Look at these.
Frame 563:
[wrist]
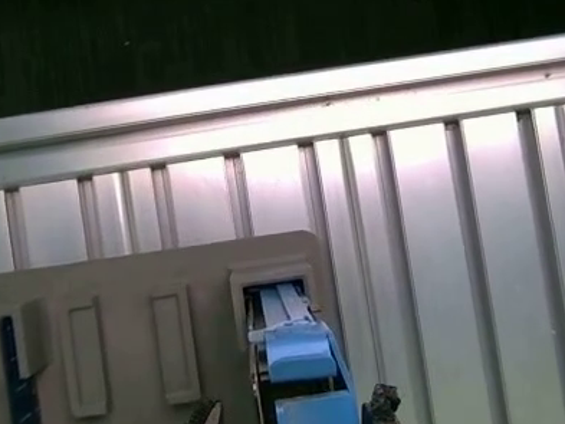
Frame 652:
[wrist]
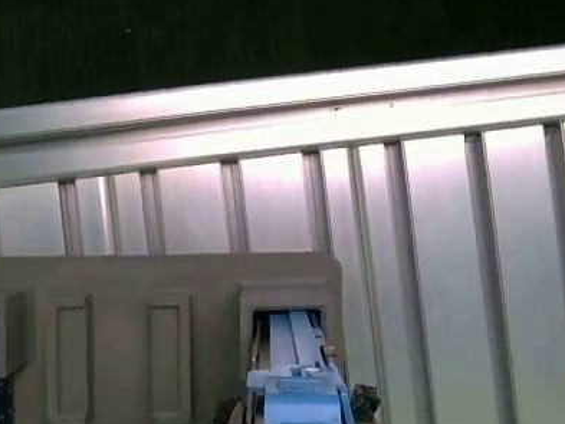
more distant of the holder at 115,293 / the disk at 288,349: the holder
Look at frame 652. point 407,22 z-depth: 108.5cm
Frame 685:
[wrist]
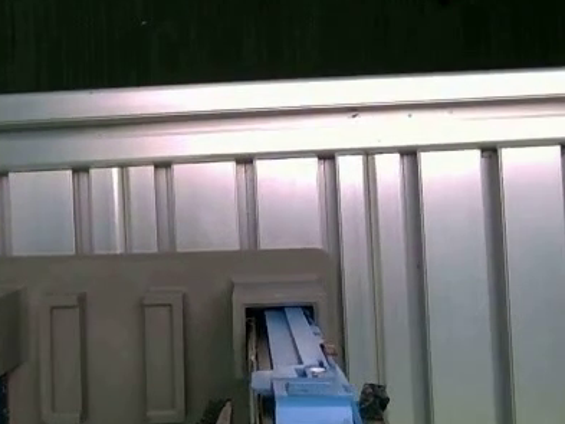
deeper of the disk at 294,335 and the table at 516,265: the table
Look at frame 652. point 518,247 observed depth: 28.3cm
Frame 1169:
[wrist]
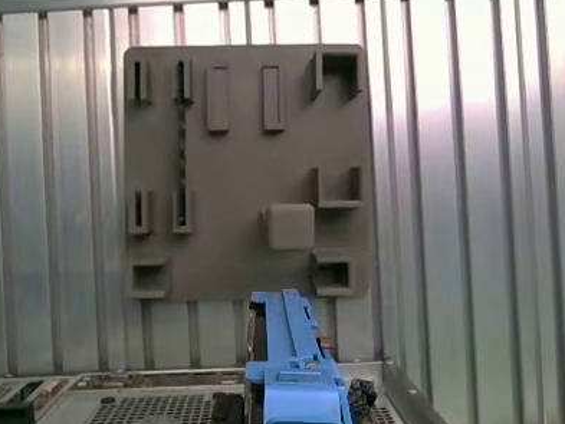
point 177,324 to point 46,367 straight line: 11.8cm
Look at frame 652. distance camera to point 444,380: 28.4cm
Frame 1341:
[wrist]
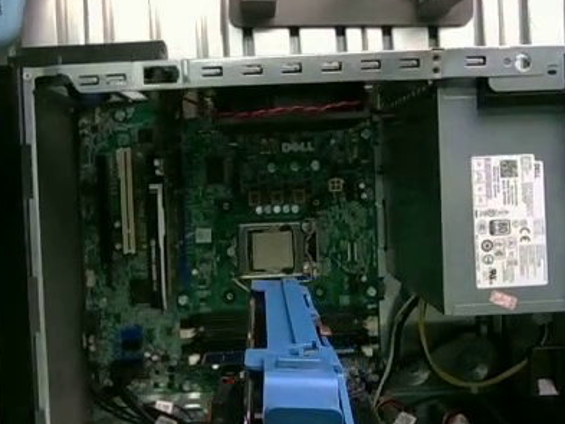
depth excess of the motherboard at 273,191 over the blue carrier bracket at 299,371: 32.0cm
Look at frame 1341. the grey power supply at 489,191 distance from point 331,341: 19.7cm
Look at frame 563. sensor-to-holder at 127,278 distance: 29.2cm
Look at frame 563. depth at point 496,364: 31.1cm
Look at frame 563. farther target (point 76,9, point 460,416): point 76,9
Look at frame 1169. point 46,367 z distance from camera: 48.5cm
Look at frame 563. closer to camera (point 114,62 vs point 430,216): point 430,216
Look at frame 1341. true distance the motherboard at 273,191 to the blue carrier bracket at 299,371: 32.5cm
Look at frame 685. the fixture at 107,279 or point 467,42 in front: the fixture at 107,279
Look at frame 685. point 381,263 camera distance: 28.0cm
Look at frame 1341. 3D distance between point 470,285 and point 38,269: 24.9cm
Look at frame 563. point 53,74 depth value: 108.5cm
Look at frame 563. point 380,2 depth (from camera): 111.3cm
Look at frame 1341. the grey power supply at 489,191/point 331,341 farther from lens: point 331,341
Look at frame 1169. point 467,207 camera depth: 50.2cm
